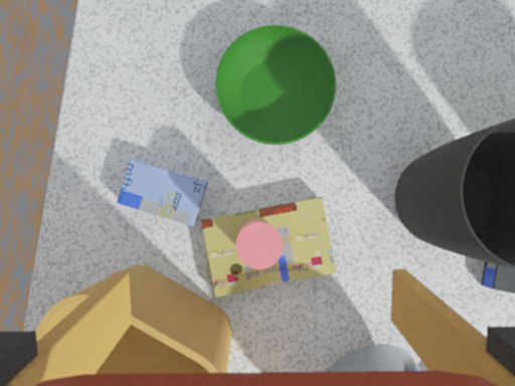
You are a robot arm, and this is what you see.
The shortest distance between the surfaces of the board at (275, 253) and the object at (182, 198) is 0.4 cm.
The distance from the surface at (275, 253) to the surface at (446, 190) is 10.6 cm.
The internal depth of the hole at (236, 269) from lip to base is 0.8 cm.
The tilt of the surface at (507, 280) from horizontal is 0°.
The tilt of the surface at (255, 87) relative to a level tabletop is 0°.
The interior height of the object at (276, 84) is 2.4 cm.
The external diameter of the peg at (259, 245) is 2.9 cm.
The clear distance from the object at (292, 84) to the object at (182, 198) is 4.4 cm.
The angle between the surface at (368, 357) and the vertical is 0°.
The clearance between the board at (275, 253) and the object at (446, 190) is 5.8 cm.
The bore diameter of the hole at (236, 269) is 1.0 cm.
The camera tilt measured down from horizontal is 87°.
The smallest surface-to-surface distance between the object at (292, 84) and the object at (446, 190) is 7.3 cm.
